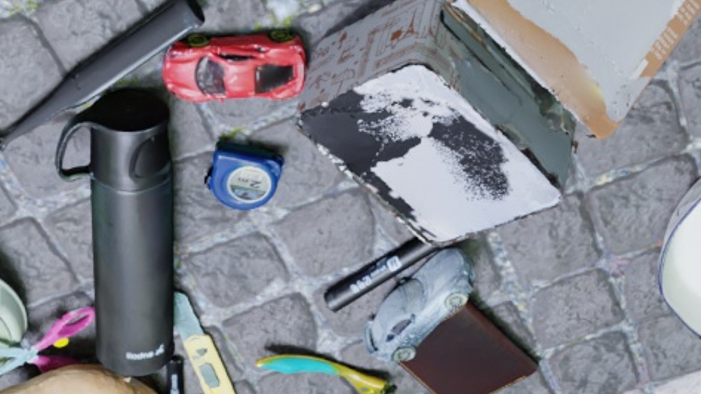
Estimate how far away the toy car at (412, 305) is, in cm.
115.2
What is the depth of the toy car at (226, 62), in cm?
100.4
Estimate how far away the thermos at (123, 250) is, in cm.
108.8
